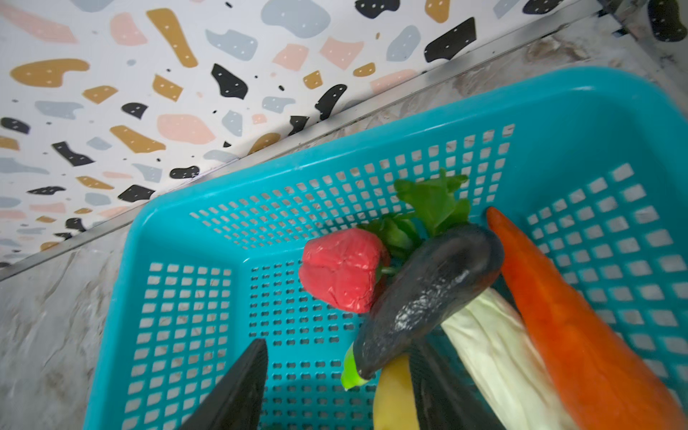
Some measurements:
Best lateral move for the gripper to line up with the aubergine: right.
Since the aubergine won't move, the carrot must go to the left in the image to meet it.
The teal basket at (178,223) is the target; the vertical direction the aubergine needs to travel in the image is up.
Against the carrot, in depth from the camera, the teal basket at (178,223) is farther.
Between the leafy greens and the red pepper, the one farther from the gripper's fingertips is the leafy greens.
